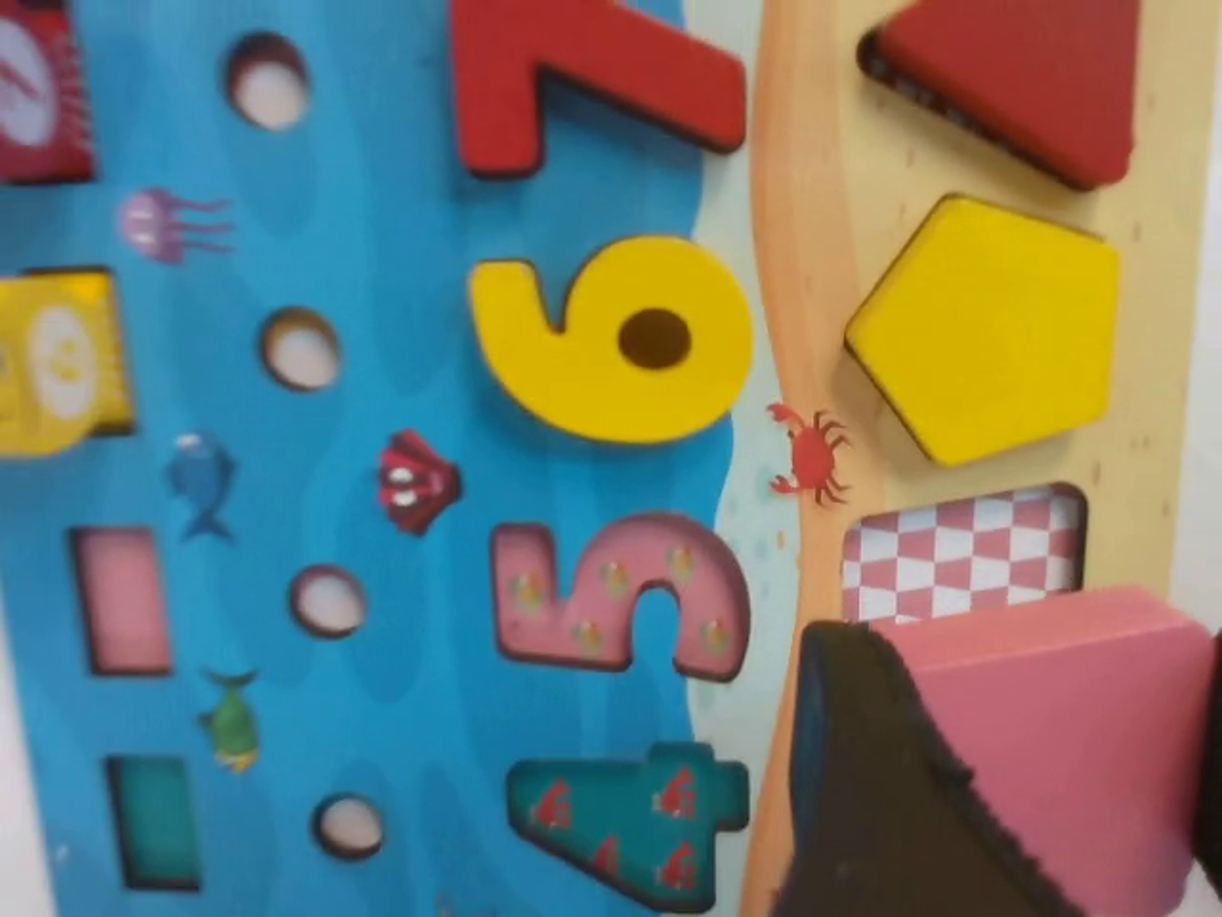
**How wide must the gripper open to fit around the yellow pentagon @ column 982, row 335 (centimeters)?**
Roughly 3.4 cm.

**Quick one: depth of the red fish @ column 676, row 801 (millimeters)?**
Roughly 185 mm.

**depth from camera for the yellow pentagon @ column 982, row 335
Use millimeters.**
Roughly 156 mm.

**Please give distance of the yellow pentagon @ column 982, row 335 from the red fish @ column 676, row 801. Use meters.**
Roughly 0.086 m.

